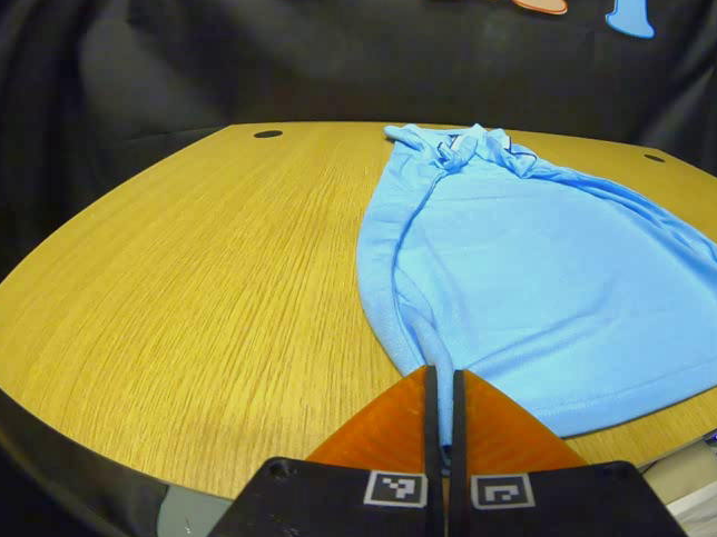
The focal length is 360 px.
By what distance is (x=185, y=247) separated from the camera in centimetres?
26.6

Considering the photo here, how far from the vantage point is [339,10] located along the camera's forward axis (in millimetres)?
540

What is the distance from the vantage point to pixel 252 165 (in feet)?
1.438

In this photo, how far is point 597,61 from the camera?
538 millimetres

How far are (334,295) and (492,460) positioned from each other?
14.9 centimetres

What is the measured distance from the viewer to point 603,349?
15.7 cm

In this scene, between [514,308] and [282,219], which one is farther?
[282,219]

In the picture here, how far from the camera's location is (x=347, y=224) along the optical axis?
0.960ft

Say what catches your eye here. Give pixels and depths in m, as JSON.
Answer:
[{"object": "light blue shirt", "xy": [541, 275], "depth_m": 0.221}, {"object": "wooden table", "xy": [184, 275], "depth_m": 0.234}]

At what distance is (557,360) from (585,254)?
12.9cm

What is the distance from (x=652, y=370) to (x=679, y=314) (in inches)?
2.70

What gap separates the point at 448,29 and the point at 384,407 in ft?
2.473

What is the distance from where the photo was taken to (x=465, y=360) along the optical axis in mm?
167

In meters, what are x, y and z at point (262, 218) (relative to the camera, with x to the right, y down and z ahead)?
(-0.087, -0.047, 0.305)

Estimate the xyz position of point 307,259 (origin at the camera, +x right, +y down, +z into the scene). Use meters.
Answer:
(-0.036, -0.007, 0.249)

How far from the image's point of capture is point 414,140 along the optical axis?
0.476 meters

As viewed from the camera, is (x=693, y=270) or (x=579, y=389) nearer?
(x=579, y=389)

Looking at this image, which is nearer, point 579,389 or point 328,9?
point 579,389
